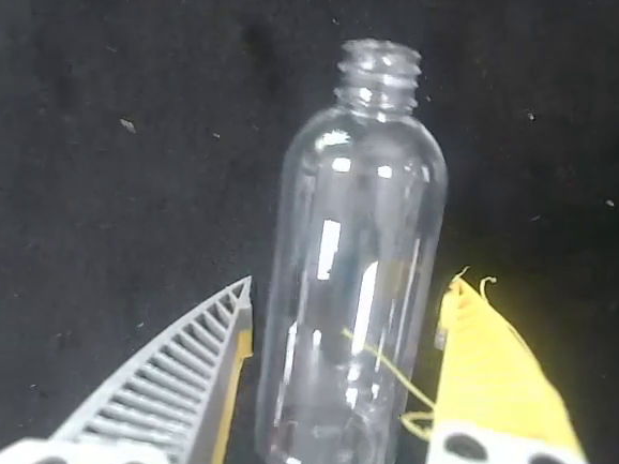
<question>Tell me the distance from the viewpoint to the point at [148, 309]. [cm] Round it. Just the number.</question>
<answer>19</answer>
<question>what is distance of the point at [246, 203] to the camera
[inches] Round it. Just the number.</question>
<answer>7</answer>
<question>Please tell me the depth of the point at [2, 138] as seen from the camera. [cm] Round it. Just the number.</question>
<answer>20</answer>
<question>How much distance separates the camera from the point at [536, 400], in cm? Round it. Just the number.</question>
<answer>9</answer>
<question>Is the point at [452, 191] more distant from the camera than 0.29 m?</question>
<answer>No.</answer>
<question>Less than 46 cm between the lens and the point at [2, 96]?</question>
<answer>Yes.</answer>
